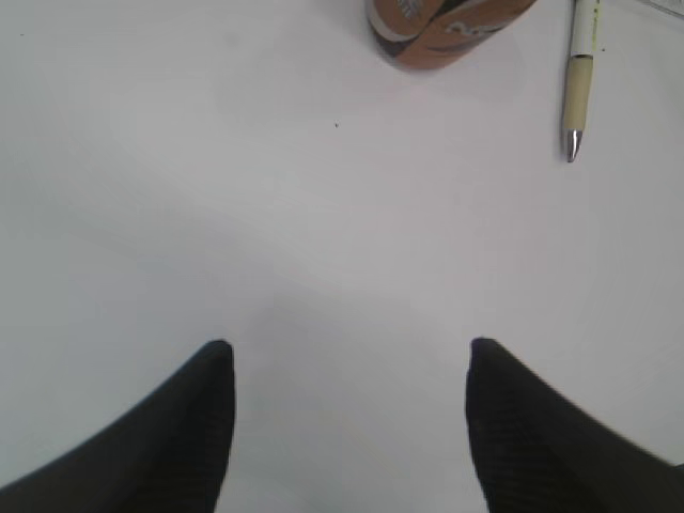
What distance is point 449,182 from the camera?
273 millimetres

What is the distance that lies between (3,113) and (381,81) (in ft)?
0.559

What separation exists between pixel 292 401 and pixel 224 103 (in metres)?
0.148

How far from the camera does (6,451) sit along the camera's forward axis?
23.7cm

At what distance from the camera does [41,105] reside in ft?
0.760

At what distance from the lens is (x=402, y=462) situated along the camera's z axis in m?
0.277

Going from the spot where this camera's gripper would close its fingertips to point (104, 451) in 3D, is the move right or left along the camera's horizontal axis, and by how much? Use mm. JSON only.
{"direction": "left", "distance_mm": 36}

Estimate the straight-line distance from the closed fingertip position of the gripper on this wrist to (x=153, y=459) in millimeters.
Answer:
55

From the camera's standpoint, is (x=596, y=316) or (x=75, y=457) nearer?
(x=75, y=457)

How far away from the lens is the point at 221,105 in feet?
0.811

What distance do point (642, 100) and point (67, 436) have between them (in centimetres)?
33.9

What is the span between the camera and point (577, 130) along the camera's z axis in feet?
0.912

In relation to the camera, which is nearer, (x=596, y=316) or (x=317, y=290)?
(x=317, y=290)

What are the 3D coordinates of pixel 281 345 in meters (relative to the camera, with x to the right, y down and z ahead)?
(-0.030, 0.053, 0.260)

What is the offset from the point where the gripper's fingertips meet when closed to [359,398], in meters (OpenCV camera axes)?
(0.006, 0.050, 0.149)

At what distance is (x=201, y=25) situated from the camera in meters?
0.244

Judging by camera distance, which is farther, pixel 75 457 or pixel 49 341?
pixel 49 341

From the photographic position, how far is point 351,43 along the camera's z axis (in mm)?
258

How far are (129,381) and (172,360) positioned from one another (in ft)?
0.068

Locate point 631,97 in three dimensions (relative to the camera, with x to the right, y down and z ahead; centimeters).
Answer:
(15.9, -7.8, 29.2)

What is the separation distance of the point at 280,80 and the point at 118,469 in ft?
0.691

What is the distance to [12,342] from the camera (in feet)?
0.770

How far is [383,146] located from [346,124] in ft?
0.071

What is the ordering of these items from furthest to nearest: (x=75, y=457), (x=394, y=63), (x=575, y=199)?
(x=575, y=199) > (x=394, y=63) > (x=75, y=457)

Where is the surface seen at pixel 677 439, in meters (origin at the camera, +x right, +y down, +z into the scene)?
(0.198, 0.119, 0.313)

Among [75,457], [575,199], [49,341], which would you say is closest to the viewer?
[75,457]

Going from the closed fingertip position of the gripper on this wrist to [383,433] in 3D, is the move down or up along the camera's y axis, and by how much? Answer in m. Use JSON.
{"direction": "down", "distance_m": 0.069}
